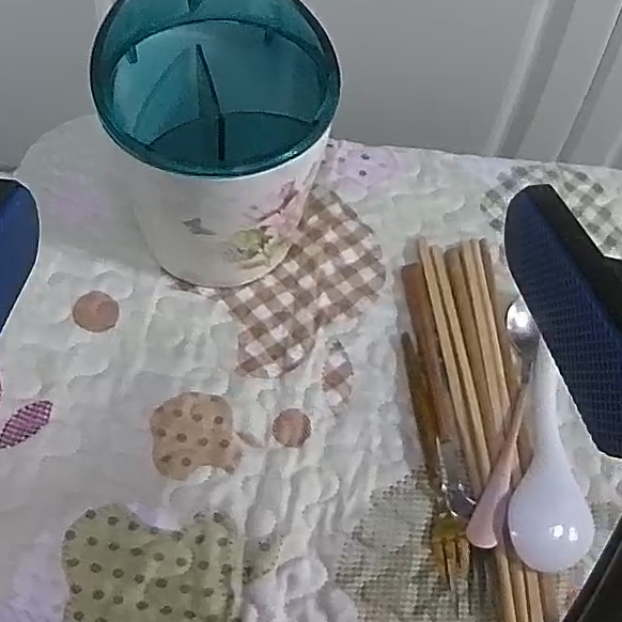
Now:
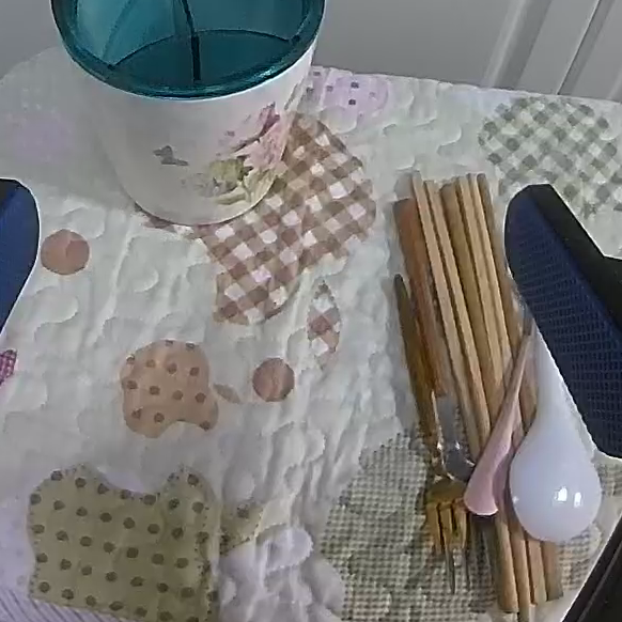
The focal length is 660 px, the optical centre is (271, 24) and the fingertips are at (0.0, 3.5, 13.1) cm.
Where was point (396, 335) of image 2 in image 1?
[404, 387]
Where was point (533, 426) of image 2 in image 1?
[531, 467]
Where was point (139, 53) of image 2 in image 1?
[171, 133]
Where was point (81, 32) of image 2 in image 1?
[116, 111]
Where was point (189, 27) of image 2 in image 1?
[215, 108]
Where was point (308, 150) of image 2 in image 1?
[322, 218]
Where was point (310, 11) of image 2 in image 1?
[327, 96]
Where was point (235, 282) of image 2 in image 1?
[255, 340]
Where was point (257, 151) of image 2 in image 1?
[277, 221]
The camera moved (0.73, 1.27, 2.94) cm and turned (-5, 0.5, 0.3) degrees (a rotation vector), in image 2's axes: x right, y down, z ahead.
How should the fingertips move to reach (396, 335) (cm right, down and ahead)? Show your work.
In image 1: (404, 387)
Lens distortion: too large to triangulate
Estimated depth ≈ 28.8 cm
Right of the camera ≈ 6.0 cm
Down from the camera ≈ 14.9 cm
Offset = (right, down, depth) - fingertips = (6.0, 14.9, 28.8) - (0.0, 3.5, 13.1) = (6.0, 11.4, 15.7) cm
Is that point where the fingertips would close? no
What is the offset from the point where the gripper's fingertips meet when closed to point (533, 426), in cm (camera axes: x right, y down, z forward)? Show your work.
In image 1: (531, 467)
Lens distortion: too large to triangulate
Estimated depth ≈ 24.0 cm
Right of the camera ≈ 11.9 cm
Down from the camera ≈ 18.2 cm
Offset = (right, down, depth) - fingertips = (11.9, 18.2, 24.0) - (0.0, 3.5, 13.1) = (11.9, 14.7, 10.9) cm
Is that point where the fingertips would close? no
